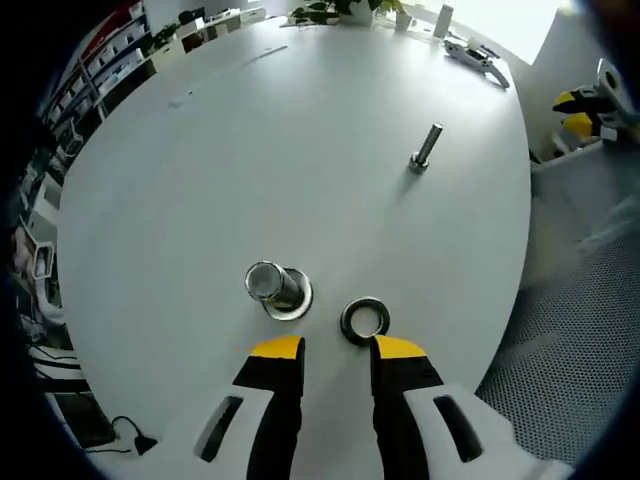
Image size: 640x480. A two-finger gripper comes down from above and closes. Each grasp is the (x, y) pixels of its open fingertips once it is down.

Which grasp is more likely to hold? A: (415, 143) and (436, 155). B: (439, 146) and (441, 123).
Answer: A

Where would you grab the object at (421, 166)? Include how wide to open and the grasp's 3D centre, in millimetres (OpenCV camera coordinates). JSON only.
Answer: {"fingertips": [[410, 146], [441, 150]], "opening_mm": 33, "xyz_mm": [86, -90, 171]}

